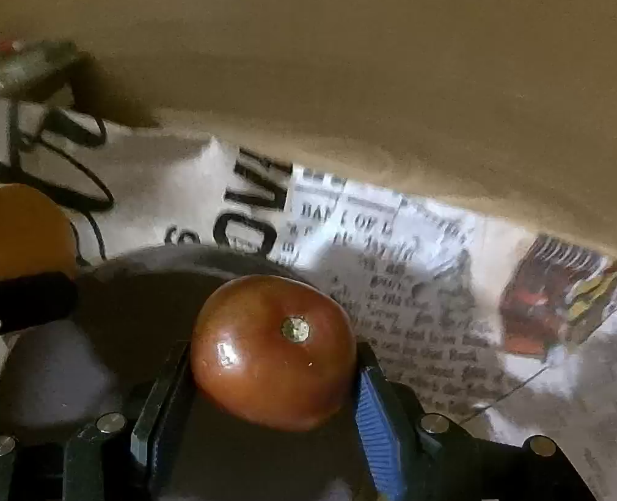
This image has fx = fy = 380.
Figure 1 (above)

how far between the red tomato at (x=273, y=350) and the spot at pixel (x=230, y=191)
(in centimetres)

15.9

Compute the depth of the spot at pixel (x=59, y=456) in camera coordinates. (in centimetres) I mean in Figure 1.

5.9

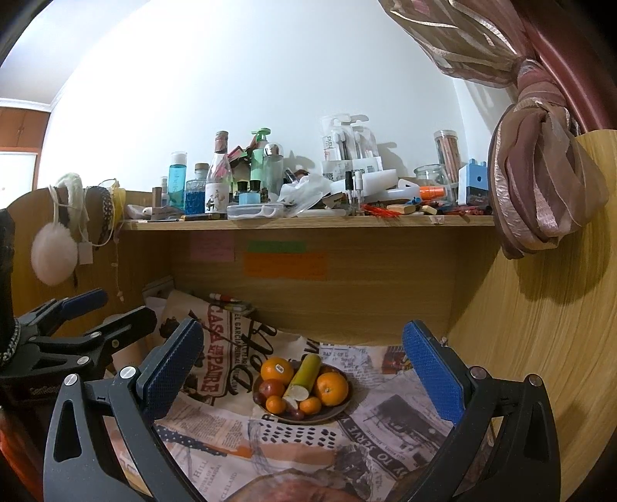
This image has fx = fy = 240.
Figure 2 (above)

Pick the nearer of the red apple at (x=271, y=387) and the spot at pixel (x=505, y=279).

spot at pixel (x=505, y=279)

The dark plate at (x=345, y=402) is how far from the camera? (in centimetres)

37.3

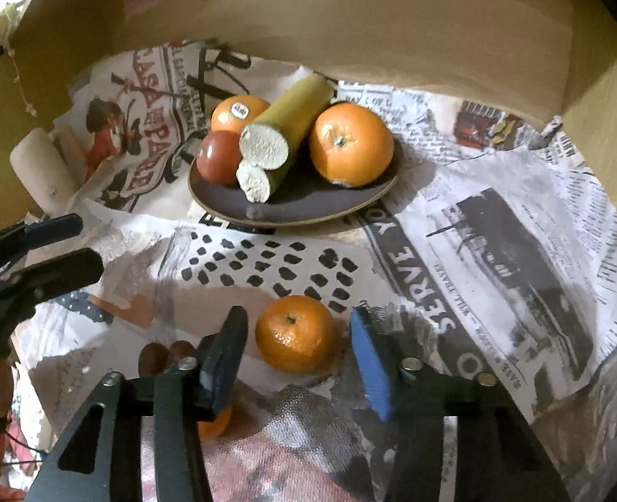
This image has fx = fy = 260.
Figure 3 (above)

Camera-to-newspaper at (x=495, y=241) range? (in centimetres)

16.2

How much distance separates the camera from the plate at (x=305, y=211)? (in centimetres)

18.4

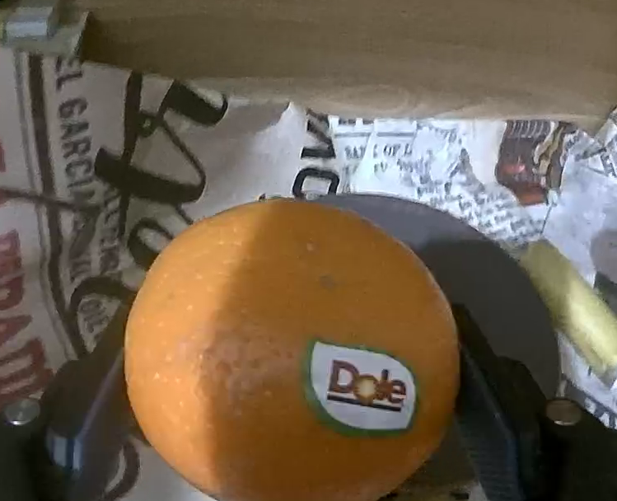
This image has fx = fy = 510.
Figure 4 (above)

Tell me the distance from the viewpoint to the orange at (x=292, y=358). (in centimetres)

7.7

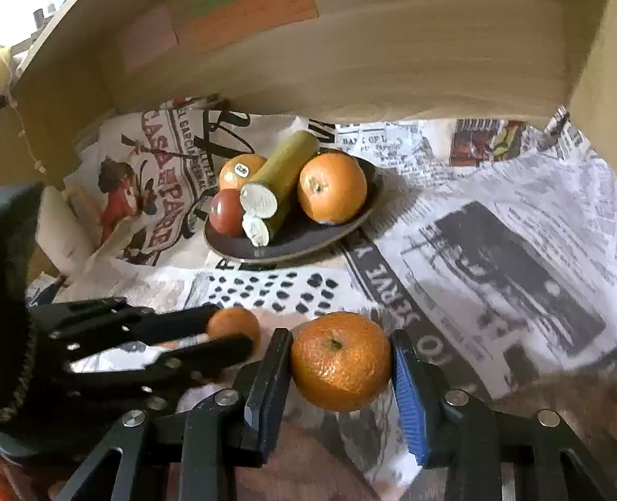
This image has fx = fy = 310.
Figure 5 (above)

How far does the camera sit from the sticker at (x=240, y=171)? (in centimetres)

32.7

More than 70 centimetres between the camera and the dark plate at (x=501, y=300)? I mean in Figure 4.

no

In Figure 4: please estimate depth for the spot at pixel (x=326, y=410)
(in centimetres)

7.8

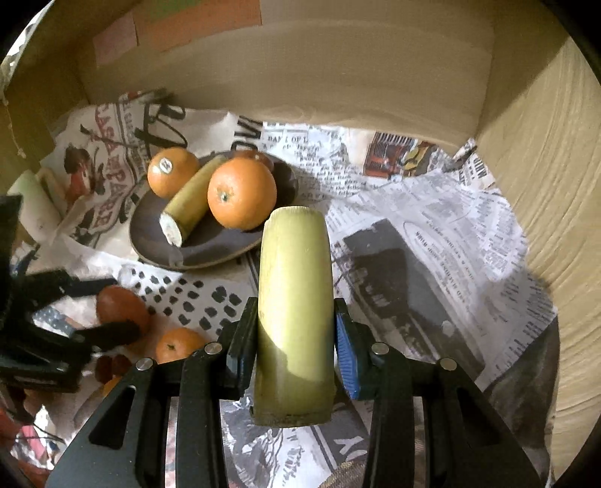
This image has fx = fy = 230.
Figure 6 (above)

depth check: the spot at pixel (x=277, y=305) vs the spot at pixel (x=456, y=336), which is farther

spot at pixel (x=456, y=336)

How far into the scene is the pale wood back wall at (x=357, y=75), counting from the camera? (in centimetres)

23.8

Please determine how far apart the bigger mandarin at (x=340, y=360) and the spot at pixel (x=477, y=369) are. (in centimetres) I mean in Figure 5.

10.1

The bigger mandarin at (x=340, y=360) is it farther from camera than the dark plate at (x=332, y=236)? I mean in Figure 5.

no

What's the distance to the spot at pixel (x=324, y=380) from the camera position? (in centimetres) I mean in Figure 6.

8.6

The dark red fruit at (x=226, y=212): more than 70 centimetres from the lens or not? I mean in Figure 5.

no

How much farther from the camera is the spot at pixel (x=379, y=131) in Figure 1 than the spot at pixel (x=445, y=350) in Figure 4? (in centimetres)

12.7

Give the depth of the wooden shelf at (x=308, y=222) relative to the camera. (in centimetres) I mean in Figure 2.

33.2

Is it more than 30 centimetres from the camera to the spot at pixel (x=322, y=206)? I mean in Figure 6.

no

